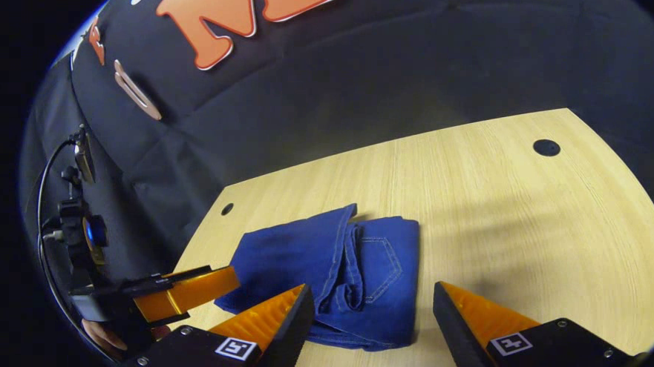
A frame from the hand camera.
> Work out whether the spot at pixel <485, 67> or the spot at pixel <404, 249> is the more distant one.
That's the spot at pixel <485, 67>.
> I need to know if the spot at pixel <241, 292> is closer than 5.8 in to the camera. Write 1 for yes and 0 for no.
0
> Tell me the distance from the viewpoint to the folded jeans at <335, 271>. A rough figure will do.
11 in from the camera.
> Which would the camera see as farther away: the spot at pixel <319, 322> or the spot at pixel <275, 191>?
The spot at pixel <275, 191> sits farther back.
> how far is it the spot at pixel <275, 191> to the folded jeans at <335, 271>
A rough figure will do.
16 in or so.
> Checking: how far is the spot at pixel <498, 250> from my camera right now? A rough figure will do.
The depth is 9 in.
> From the camera, how far is the spot at pixel <509, 59>? A rough figure will do.
Its depth is about 11 in.
